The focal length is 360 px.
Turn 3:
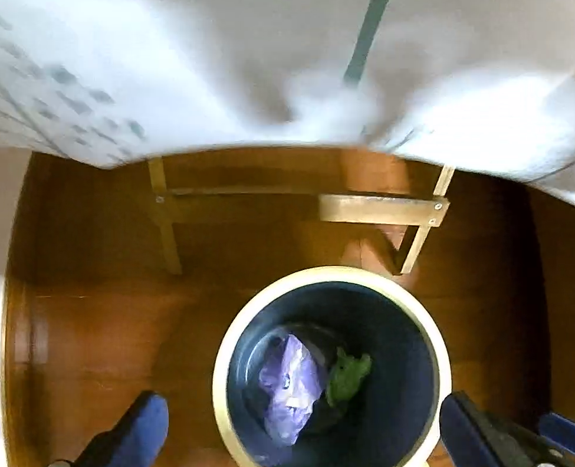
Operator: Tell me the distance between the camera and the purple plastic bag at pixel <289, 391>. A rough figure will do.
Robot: about 43 centimetres
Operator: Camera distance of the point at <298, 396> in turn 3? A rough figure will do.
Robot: about 43 centimetres
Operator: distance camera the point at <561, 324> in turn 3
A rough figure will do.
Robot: about 46 centimetres
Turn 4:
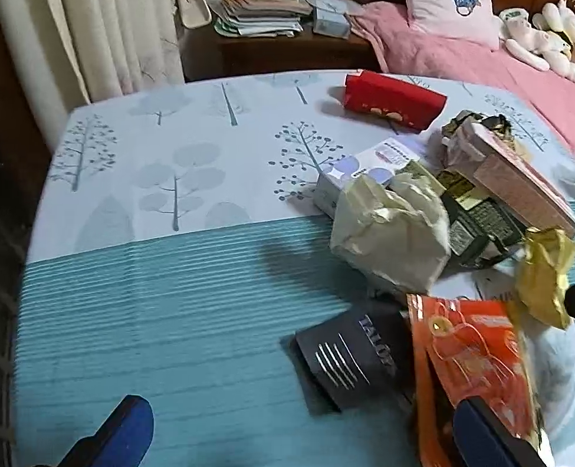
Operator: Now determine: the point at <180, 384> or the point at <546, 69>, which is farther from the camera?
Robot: the point at <546, 69>
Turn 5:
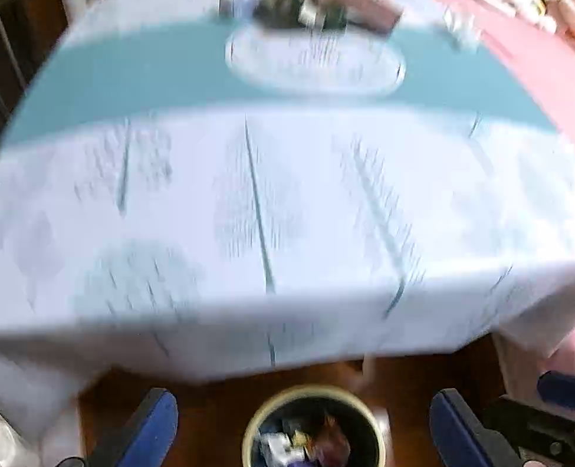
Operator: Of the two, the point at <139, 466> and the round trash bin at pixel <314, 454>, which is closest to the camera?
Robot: the point at <139, 466>
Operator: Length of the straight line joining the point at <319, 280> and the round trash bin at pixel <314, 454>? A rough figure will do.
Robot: about 62 centimetres
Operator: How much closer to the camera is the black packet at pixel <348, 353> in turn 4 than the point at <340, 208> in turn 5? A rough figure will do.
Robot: 5 centimetres
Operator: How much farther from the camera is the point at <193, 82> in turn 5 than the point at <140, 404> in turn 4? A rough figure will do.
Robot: 24 centimetres
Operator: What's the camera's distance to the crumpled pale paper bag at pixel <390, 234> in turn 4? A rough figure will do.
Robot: about 20 centimetres
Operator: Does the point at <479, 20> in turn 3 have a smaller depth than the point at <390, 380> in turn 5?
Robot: yes
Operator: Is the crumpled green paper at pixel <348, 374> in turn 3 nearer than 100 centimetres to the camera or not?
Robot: yes
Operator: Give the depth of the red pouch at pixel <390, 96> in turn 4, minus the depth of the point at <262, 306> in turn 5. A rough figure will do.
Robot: 12 centimetres
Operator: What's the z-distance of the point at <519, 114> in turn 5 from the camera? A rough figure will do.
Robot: about 37 centimetres
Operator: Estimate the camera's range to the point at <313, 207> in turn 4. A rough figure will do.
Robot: about 29 centimetres
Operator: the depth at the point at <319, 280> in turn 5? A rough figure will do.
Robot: about 23 centimetres
